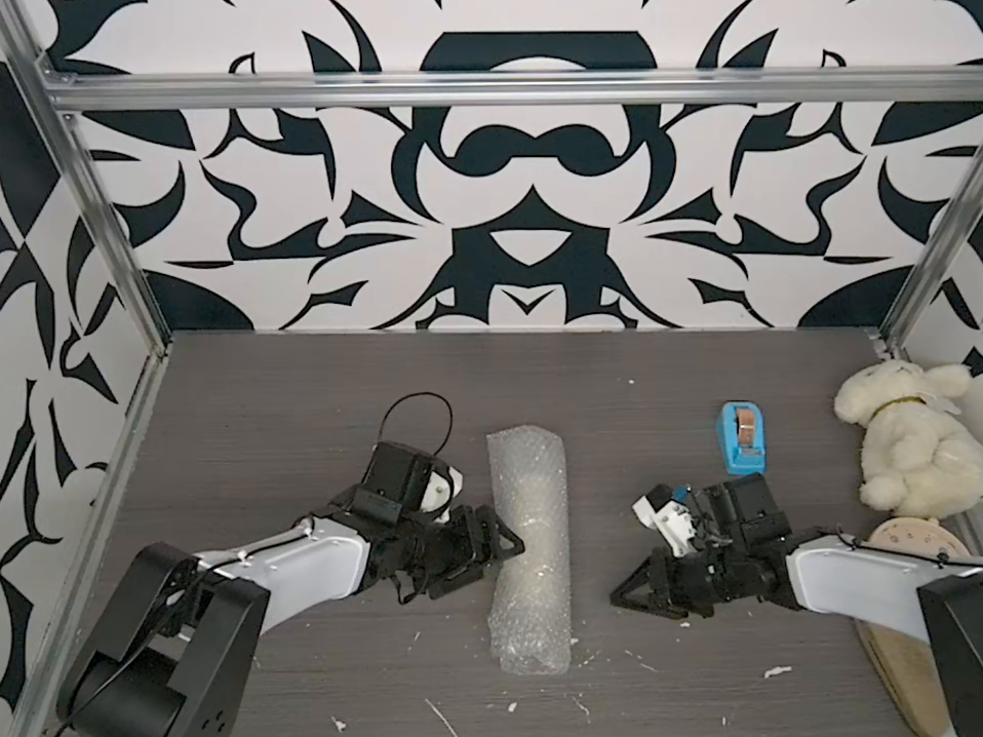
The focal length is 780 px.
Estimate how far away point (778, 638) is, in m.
0.921
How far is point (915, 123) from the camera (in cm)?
100.8
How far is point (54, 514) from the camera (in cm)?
95.0
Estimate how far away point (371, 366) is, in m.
1.227
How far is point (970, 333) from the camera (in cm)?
109.1
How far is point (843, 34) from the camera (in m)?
0.913
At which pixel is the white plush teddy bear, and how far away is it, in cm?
(922, 455), 95.6 cm
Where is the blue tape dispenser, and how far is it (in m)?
(745, 447), 1.058 m
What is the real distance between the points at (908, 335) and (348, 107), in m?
0.928
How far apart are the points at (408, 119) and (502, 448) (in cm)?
43.8
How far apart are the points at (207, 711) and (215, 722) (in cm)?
1.9
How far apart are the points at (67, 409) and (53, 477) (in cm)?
9.1
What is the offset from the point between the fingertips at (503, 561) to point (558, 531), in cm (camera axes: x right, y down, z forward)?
6.7, -3.3, 2.4
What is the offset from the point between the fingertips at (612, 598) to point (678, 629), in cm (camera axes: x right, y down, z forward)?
8.3, 4.2, 2.1
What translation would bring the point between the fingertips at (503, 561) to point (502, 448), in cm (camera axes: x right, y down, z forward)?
0.0, -13.0, 9.2
